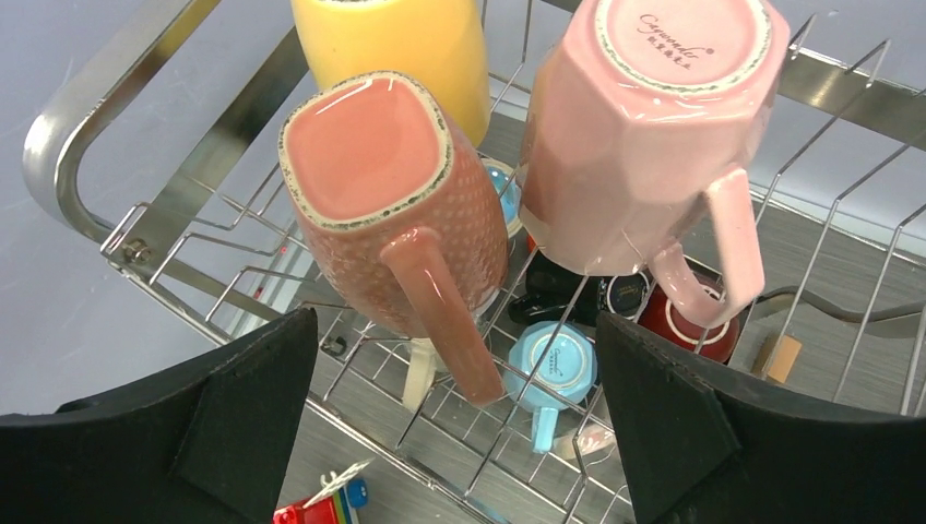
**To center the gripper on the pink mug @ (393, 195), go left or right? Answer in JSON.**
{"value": "left"}

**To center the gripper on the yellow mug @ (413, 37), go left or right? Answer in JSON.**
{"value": "left"}

